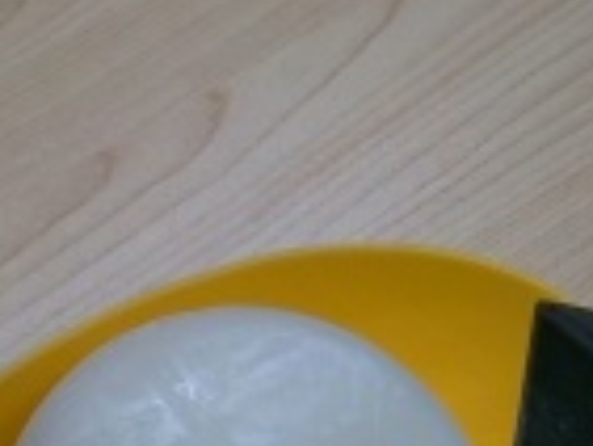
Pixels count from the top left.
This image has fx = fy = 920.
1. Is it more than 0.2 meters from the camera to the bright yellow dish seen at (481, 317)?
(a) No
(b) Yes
(a) No
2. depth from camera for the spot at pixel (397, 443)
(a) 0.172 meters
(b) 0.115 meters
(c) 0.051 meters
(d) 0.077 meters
(b) 0.115 meters
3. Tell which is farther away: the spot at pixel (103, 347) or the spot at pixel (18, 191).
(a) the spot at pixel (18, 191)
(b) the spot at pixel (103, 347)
(a) the spot at pixel (18, 191)
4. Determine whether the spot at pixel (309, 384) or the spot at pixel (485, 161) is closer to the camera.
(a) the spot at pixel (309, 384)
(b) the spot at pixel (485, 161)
(a) the spot at pixel (309, 384)
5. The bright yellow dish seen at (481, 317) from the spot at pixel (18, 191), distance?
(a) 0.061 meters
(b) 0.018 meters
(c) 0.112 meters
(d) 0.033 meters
(c) 0.112 meters
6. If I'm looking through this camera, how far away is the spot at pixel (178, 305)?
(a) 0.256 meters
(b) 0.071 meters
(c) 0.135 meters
(c) 0.135 meters
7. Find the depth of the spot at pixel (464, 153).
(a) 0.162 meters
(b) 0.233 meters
(b) 0.233 meters
